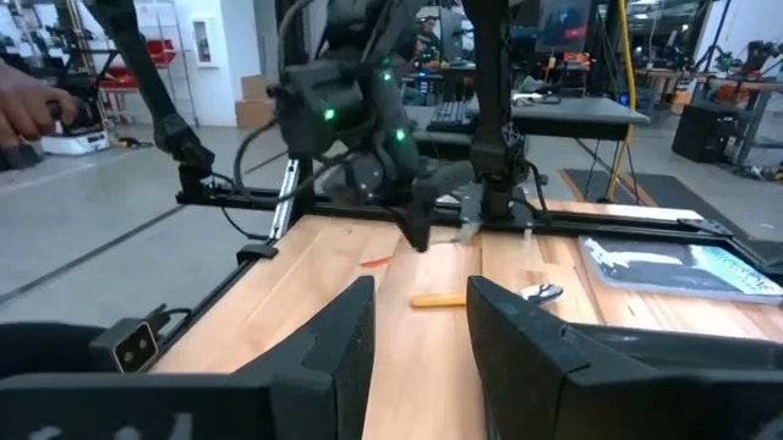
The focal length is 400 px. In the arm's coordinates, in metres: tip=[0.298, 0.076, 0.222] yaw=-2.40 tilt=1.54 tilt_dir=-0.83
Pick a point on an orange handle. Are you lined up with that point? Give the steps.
Orange handle: at (422, 301)
Spot straight below the gripper: below the image
Offset right in the image ≈ 0.038 m
Offset up in the image ≈ 0.341 m
Image right, in the arm's axes = (cos(yaw), sin(yaw)) = (cos(-2.40), sin(-2.40)) = (-0.737, -0.675)
Image up, in the arm's axes = (-sin(yaw), cos(yaw)) = (0.675, -0.737)
Move = offset right × image right + offset up × image up = 0.038 × (-0.737, -0.675) + 0.341 × (0.675, -0.737) = (0.202, -0.277) m
New position = tip + move = (0.298, 0.076) + (0.202, -0.277) = (0.500, -0.201) m
Distance to move = √(0.202² + (-0.277)²) = 0.343 m
Lined up (within 0.02 m)? 0.343 ≥ 0.02, so no
